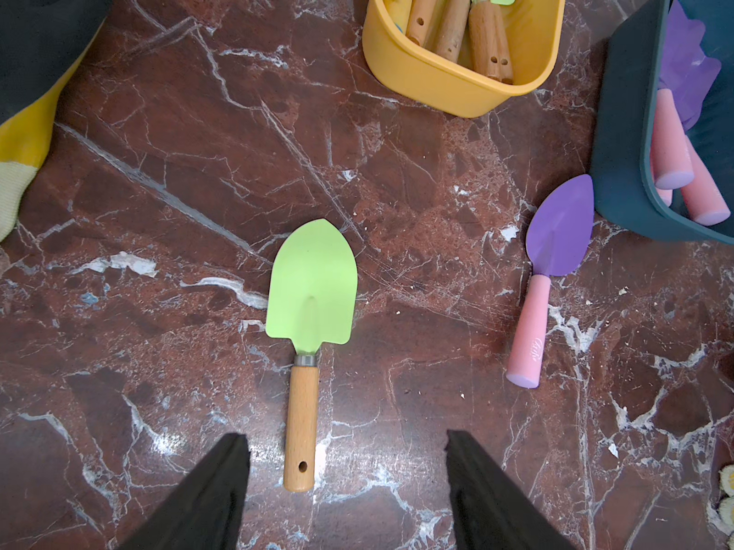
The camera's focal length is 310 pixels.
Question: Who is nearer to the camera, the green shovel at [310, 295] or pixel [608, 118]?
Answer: The green shovel at [310, 295]

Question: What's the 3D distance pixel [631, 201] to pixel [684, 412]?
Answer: 0.254 m

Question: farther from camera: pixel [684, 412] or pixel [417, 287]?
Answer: Pixel [684, 412]

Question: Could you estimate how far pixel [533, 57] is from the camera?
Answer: 0.280 m

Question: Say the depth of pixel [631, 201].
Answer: 0.315 m

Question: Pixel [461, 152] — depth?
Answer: 0.311 m

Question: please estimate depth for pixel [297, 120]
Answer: 0.263 m

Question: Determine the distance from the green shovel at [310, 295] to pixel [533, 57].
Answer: 0.275 m

